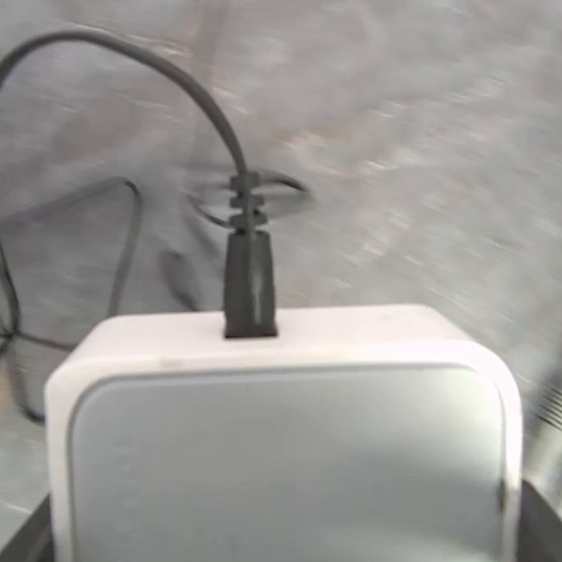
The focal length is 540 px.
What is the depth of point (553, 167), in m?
0.248
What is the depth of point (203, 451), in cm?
7.8
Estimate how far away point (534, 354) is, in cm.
23.5
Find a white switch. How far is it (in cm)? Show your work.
Position in the image: (282, 404)
Endpoints: (50, 501), (520, 501)
Size in the image = 520 − 50 = 470 px
Real size ≈ 7.0 cm
Depth = focal length × real size ÷ size in the image = 540 × 7.0 ÷ 470 = 8.0 cm
